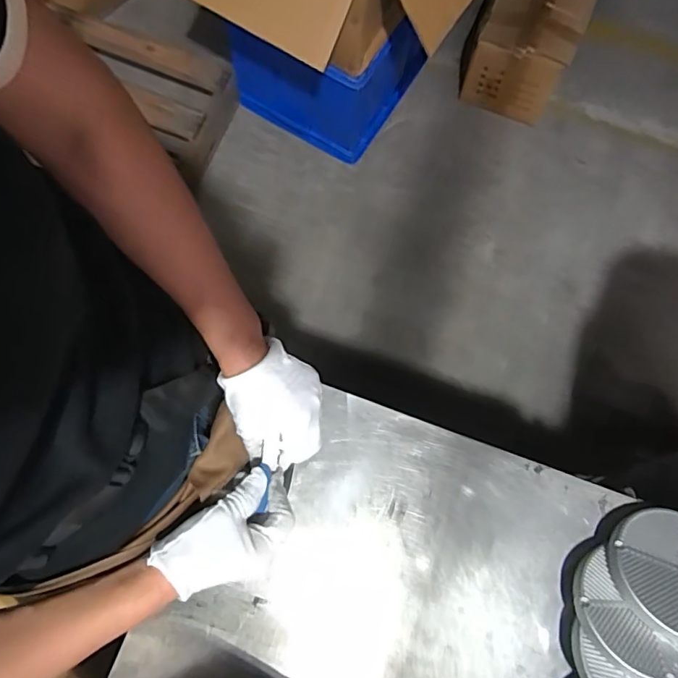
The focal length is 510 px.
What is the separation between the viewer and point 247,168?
62.84 inches

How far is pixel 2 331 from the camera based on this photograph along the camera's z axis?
0.222 meters

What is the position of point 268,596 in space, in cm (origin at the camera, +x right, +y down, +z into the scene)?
(-7.9, 28.9, 54.5)

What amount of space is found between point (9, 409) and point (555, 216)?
5.303 feet

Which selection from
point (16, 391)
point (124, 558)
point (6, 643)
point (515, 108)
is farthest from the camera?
point (515, 108)

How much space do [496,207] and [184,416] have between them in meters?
1.424

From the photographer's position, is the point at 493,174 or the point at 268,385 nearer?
the point at 268,385

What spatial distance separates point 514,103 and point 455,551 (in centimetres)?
146.4

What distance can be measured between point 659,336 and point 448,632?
126.4 cm

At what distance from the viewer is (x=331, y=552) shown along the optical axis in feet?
1.848

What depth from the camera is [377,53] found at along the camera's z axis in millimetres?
1333

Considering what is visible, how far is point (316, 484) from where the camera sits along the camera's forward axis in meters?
0.586

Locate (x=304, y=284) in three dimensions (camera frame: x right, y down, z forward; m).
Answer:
(-0.100, -0.154, 1.520)

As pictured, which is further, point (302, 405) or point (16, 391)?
point (302, 405)

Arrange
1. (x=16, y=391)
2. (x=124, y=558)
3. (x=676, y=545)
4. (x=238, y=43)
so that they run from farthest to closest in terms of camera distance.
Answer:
(x=238, y=43) > (x=676, y=545) > (x=124, y=558) > (x=16, y=391)

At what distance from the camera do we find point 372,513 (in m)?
0.578

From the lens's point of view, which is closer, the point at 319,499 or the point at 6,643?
the point at 6,643

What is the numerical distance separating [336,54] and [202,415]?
1.105 meters

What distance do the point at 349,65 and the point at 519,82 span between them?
0.570 meters

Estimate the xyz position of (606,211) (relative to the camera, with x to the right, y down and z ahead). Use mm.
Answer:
(796, -371, 1584)

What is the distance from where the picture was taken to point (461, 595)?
55.4 centimetres

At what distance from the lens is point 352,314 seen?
58.87 inches

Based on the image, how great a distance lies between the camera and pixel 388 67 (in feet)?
4.755
